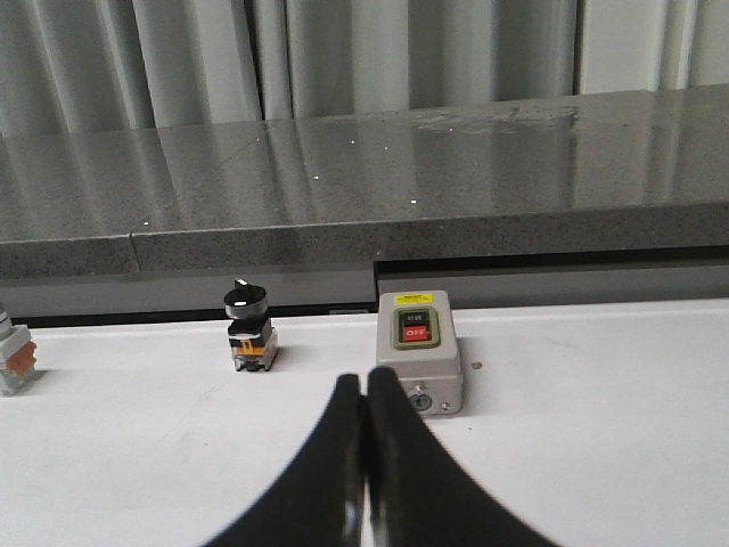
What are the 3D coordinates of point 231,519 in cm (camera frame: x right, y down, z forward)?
(-7.6, 15.2, 33.3)

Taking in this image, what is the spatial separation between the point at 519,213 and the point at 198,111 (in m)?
0.828

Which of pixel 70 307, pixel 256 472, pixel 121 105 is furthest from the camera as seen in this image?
pixel 121 105

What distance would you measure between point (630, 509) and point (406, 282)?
0.888 feet

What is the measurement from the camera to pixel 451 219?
490 mm

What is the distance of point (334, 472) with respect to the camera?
76 millimetres

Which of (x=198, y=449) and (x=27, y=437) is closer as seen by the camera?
(x=198, y=449)

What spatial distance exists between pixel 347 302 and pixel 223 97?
0.677 m

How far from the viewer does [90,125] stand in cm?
113.7

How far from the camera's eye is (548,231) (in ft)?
1.595

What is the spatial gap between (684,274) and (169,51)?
0.942m

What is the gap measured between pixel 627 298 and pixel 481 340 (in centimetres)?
15.1

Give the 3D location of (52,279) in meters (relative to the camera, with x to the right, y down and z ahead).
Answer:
(-0.300, 0.019, 0.551)

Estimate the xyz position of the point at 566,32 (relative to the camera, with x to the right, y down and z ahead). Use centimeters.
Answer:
(36.6, -40.5, 100.7)

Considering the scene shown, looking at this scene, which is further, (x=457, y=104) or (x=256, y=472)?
(x=457, y=104)

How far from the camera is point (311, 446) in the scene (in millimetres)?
83

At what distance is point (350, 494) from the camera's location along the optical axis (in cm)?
7.1

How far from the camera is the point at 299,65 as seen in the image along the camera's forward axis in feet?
3.386

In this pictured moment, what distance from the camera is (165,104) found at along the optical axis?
1092mm

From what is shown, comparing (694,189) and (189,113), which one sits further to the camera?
(189,113)

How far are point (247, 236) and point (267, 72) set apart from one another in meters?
0.629

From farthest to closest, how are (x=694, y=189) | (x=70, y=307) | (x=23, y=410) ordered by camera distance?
1. (x=70, y=307)
2. (x=694, y=189)
3. (x=23, y=410)

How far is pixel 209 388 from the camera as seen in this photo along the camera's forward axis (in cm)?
45.4
